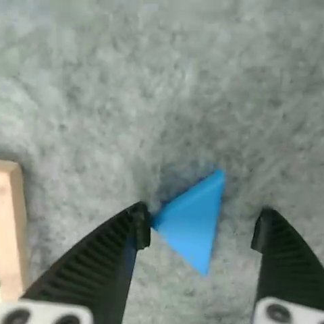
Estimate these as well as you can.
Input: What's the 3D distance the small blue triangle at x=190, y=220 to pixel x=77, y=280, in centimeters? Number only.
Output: 4.5
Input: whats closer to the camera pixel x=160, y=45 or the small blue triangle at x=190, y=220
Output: pixel x=160, y=45
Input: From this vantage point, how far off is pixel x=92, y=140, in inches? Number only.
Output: 4.2
